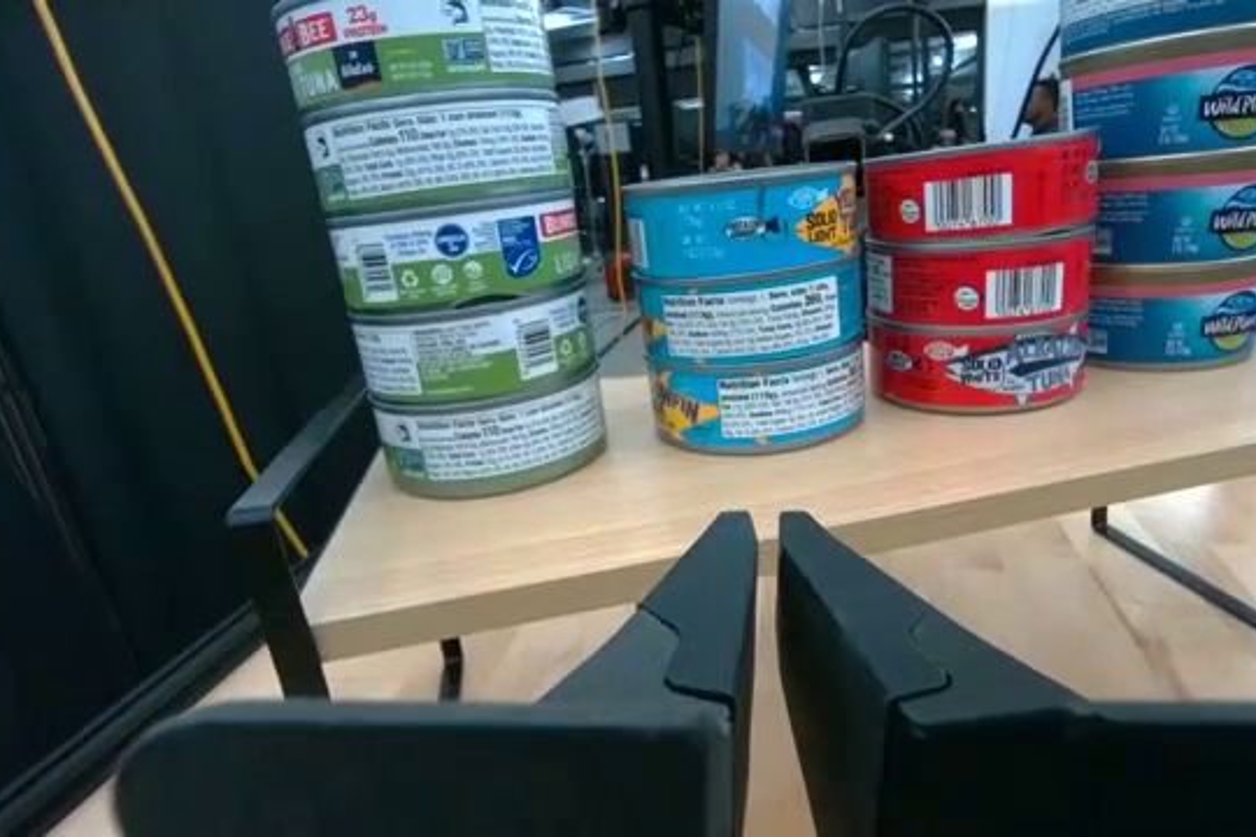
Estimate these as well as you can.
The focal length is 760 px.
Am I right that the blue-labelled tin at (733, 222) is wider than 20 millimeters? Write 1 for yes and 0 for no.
1

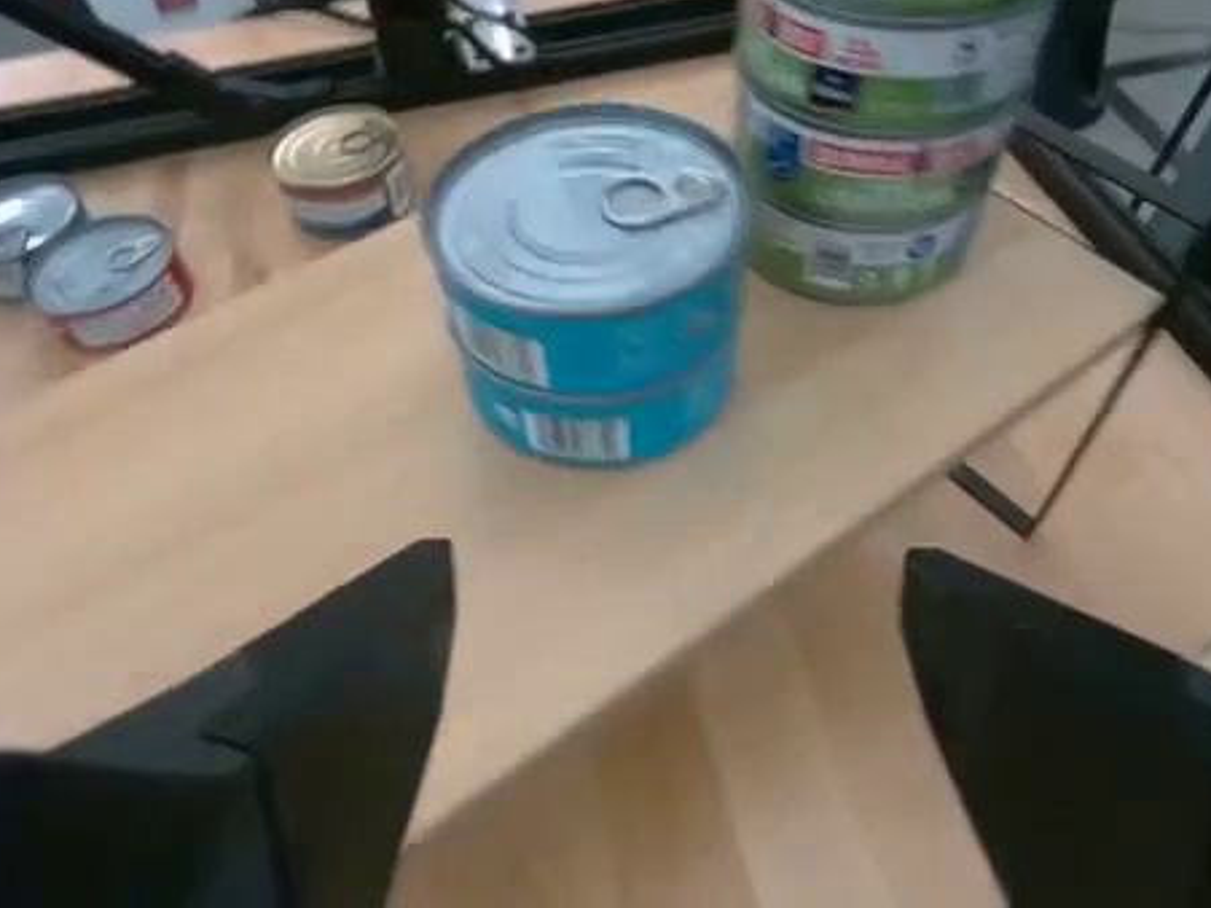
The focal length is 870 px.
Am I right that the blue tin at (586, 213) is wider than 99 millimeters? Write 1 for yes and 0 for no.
0

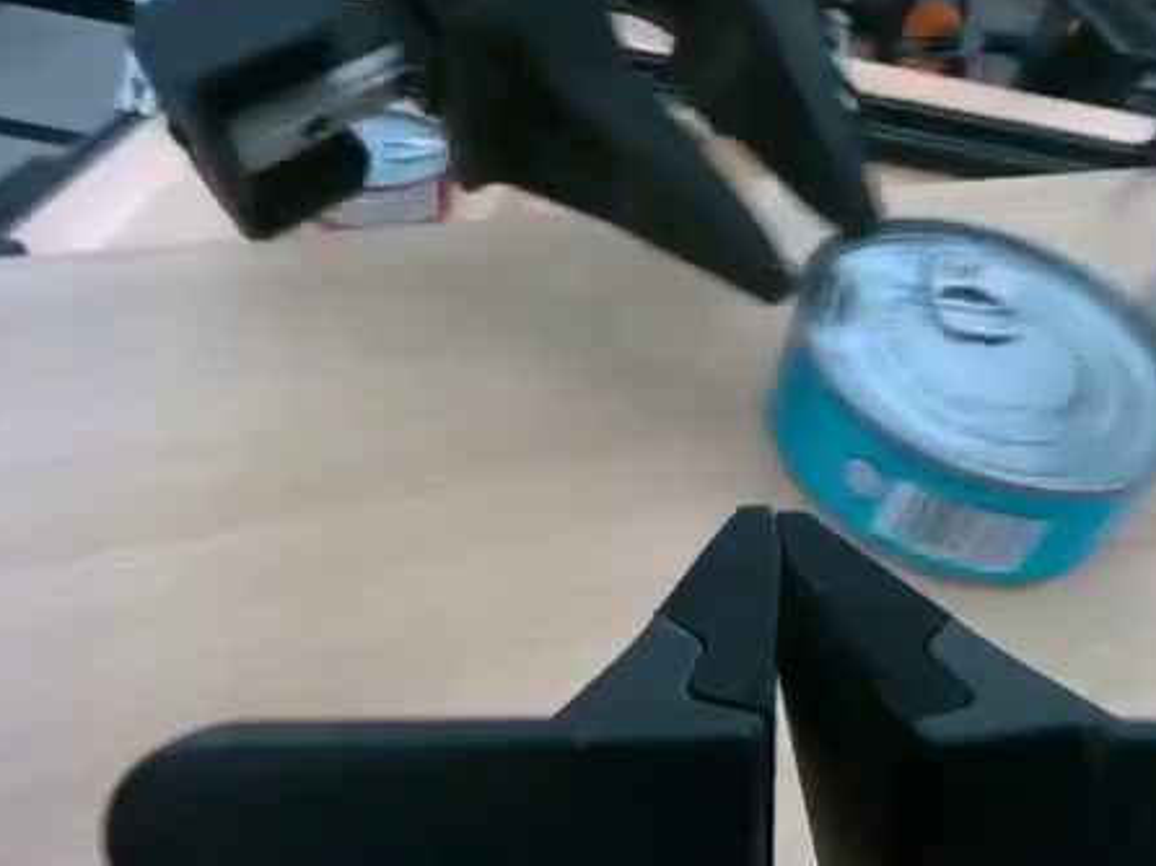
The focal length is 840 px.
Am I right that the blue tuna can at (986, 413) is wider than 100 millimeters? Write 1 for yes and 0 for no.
0

